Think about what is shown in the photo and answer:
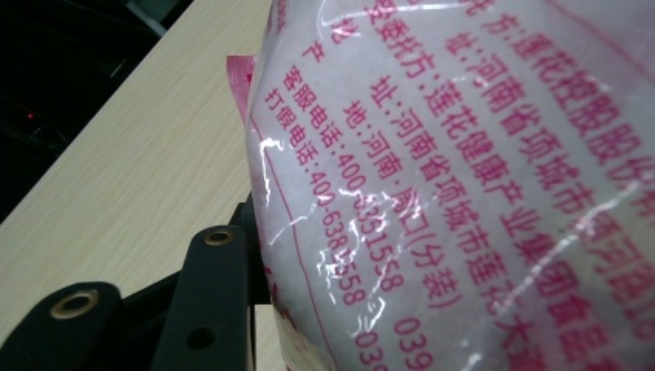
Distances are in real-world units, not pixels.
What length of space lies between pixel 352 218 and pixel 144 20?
5.538ft

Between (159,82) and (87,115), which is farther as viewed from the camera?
(87,115)

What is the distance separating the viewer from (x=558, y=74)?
53 mm

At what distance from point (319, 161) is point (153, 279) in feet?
0.767

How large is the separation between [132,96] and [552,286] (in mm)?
456

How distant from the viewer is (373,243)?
63mm

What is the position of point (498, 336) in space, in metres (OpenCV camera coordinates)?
(0.027, 0.024, 0.053)

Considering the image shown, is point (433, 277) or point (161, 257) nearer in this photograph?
point (433, 277)

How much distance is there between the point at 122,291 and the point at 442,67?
0.958ft

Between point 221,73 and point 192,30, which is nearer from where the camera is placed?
point 221,73

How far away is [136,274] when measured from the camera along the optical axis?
0.864 feet

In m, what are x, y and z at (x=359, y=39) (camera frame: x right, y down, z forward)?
(0.006, -0.030, 0.068)

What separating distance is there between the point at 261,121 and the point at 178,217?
21.6cm

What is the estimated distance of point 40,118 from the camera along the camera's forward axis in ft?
5.216

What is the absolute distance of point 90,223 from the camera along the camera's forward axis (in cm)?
32.6

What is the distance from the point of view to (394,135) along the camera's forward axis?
6.4 cm

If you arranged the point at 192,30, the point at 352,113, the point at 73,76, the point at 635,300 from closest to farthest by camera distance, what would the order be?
the point at 635,300
the point at 352,113
the point at 192,30
the point at 73,76

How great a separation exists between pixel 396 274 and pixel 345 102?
35 millimetres

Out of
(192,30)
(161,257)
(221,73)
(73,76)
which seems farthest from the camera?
(73,76)

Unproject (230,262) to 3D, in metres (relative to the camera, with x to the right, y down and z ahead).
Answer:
(-0.022, 0.017, 0.076)

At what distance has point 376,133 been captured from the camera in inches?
2.60

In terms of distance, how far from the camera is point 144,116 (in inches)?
14.31

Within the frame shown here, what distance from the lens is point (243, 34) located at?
33.7 cm
